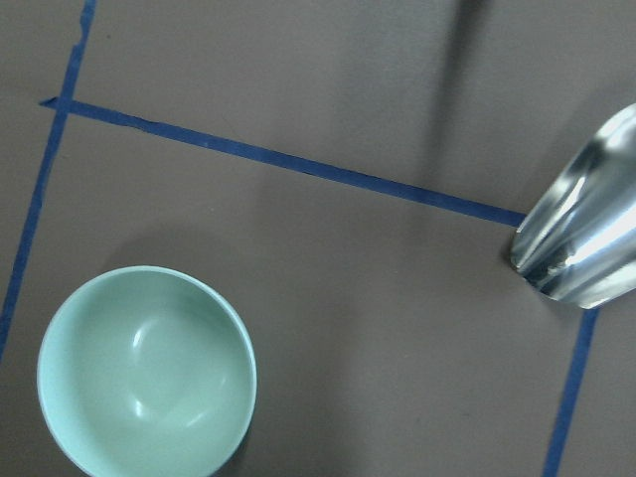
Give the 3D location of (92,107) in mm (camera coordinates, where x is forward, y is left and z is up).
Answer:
(340, 168, 96)

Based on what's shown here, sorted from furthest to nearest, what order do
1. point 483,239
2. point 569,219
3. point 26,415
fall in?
point 26,415, point 483,239, point 569,219

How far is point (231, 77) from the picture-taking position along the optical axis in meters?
0.333

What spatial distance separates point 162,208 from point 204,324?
0.090 metres

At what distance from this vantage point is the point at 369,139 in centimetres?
32.4

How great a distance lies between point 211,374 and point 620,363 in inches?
11.02

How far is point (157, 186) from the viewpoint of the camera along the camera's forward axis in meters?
0.335

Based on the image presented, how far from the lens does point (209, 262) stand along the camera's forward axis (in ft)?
1.088

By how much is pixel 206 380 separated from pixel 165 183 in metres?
0.145

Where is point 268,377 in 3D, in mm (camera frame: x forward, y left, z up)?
(327, 36, -100)

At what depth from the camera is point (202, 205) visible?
1.091ft

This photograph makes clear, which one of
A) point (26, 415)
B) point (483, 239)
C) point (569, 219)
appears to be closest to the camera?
point (569, 219)

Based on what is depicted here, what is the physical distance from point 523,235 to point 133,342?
27.8 cm

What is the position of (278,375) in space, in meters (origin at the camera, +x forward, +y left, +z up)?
(0.326, 0.029, -0.098)

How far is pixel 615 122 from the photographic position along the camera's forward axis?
278 mm

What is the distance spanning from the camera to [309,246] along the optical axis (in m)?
0.326

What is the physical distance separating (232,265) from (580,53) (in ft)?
0.929

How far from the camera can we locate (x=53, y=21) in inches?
13.56

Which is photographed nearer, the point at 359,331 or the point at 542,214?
the point at 542,214

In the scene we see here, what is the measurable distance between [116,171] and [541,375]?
1.091 ft

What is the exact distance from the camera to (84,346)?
31.2 cm

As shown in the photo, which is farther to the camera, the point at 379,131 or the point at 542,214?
the point at 379,131

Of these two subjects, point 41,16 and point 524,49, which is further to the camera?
point 41,16
